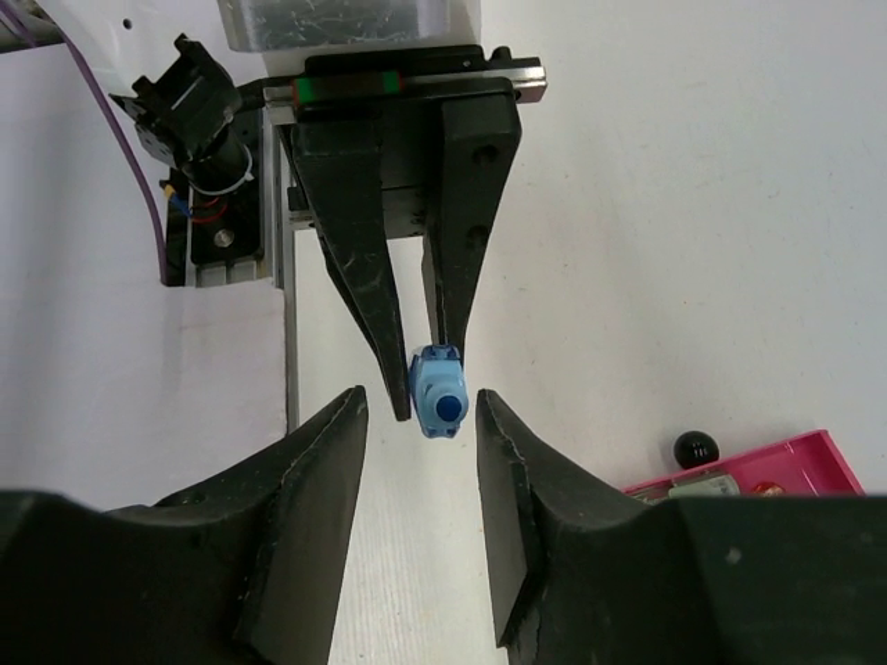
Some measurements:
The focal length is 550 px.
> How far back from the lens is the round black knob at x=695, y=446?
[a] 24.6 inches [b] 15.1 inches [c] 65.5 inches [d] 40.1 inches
b
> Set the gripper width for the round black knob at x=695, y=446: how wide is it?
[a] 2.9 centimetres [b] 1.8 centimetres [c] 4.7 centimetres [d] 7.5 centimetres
a
